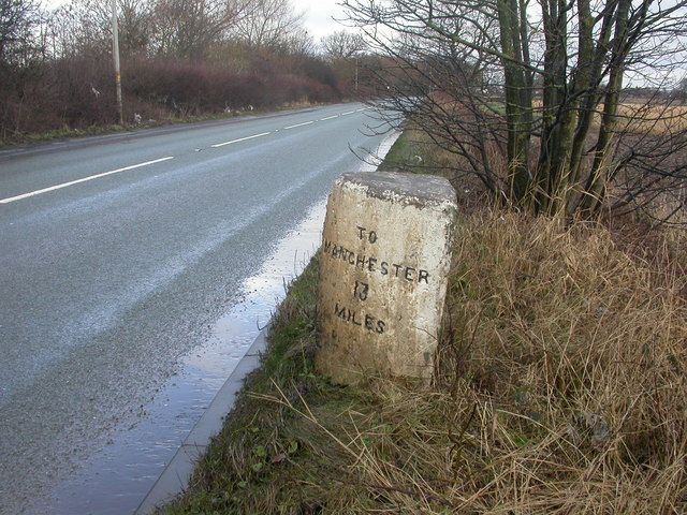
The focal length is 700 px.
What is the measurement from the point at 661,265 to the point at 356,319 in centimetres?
273

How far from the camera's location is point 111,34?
27.4 m

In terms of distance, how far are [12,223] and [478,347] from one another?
6.14 m

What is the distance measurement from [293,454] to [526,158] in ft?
14.0

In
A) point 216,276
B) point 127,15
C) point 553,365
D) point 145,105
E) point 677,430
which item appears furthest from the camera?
point 127,15

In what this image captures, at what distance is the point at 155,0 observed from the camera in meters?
33.9

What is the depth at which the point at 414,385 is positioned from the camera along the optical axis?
335cm

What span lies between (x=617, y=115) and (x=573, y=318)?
2467 mm

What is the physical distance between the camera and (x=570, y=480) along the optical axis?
8.70ft

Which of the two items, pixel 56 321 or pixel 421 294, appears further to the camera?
pixel 56 321

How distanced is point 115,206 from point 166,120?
56.0 ft

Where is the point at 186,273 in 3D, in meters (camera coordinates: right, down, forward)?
(-1.42, 0.14, 6.35)

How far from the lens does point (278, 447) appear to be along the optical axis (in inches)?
121

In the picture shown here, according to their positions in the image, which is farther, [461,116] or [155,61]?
[155,61]

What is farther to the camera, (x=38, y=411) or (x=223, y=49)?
(x=223, y=49)

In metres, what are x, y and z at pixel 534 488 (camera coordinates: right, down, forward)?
(0.69, 0.84, 2.56)

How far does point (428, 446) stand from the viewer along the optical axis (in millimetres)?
2807

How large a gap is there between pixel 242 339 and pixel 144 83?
23.2 m

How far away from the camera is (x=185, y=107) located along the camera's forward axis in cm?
2862

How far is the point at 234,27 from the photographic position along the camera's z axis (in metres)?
48.6

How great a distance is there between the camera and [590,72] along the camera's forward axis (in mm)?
5457

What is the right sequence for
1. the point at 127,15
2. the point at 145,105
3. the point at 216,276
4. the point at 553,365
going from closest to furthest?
the point at 553,365 → the point at 216,276 → the point at 145,105 → the point at 127,15

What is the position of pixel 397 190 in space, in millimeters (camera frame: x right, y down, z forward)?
(257, -318, 3336)
